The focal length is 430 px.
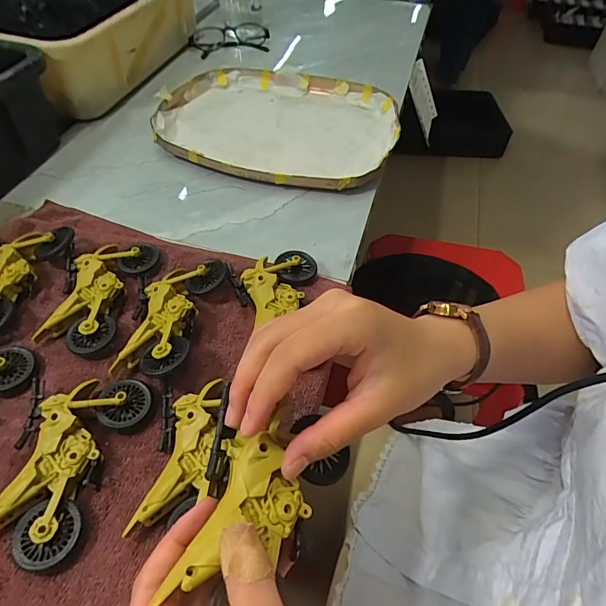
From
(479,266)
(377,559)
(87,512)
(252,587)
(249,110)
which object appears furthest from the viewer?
(479,266)

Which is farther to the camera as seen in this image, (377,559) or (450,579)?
(377,559)

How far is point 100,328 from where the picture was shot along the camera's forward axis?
1.082 ft

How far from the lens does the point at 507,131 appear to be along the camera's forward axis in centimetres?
197.2

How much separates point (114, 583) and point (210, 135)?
0.461 m

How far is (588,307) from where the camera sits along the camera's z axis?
27.8 cm

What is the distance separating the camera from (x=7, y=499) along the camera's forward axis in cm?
24.4

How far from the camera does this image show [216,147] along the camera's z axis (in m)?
0.514

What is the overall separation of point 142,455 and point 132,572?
0.219 ft

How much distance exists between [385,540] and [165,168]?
0.451 meters

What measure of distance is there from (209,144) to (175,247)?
176 mm

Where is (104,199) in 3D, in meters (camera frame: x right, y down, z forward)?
(-0.212, -0.111, 0.455)

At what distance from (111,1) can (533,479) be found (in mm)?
796

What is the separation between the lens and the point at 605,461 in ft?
0.718

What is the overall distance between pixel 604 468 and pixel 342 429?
0.137m

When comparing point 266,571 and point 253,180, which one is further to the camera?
point 253,180

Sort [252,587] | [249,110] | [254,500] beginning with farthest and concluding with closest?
1. [249,110]
2. [254,500]
3. [252,587]

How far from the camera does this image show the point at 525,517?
0.328 metres

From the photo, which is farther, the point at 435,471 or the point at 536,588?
the point at 435,471

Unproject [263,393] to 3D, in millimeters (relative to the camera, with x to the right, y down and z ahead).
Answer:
(-19, 42, 197)

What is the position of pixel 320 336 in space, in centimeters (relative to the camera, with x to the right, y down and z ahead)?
(0.8, 1.5, 19.6)

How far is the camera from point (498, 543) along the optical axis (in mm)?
323

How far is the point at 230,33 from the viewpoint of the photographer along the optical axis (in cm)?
68.4
